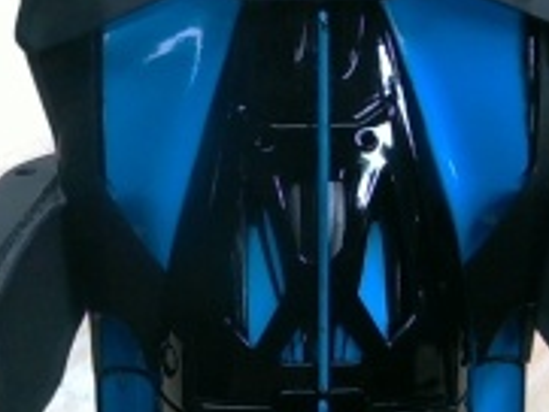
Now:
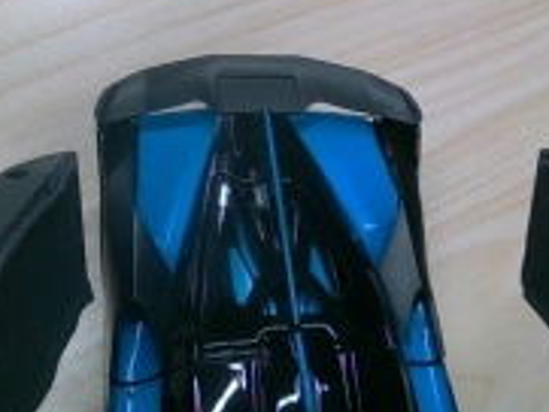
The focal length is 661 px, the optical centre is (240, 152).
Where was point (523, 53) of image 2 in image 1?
hidden
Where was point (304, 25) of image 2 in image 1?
hidden
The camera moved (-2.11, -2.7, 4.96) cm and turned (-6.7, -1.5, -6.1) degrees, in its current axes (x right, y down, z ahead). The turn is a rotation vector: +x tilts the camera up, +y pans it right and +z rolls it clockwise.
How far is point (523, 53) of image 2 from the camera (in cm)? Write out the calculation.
Same point in image 1: hidden, so can't triangulate
Estimated depth: about 20.5 cm
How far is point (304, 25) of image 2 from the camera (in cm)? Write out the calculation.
Same point in image 1: hidden, so can't triangulate
Estimated depth: about 19.6 cm
